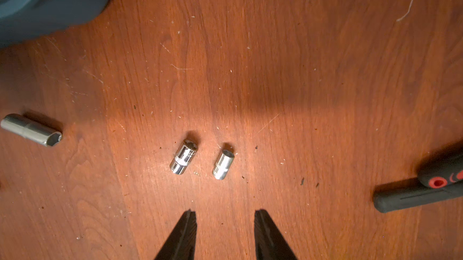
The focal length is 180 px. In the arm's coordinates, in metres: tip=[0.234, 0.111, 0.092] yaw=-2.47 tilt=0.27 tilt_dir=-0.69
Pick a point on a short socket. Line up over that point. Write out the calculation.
Short socket: pixel (227, 156)
Where the gripper would land: (234, 161)
Gap right in the picture ≈ -0.007 m
Gap up in the picture ≈ 0.004 m
Picture right, in the arm's axes = (cos(yaw), sin(yaw)) = (cos(-2.47), sin(-2.47)) = (-0.783, -0.622)
Picture up, in the arm's axes = (-sin(yaw), cos(yaw)) = (0.622, -0.783)
Move = gap right × picture right + gap up × picture up = -0.007 × (-0.783, -0.622) + 0.004 × (0.622, -0.783) = (0.008, 0.001) m
Target = tip + move = (0.234, 0.111) + (0.008, 0.001) = (0.242, 0.112) m
Length of the move = √(0.008² + 0.001²) = 0.008 m
Lined up before moving (within 0.02 m)? 0.008 < 0.02, so yes
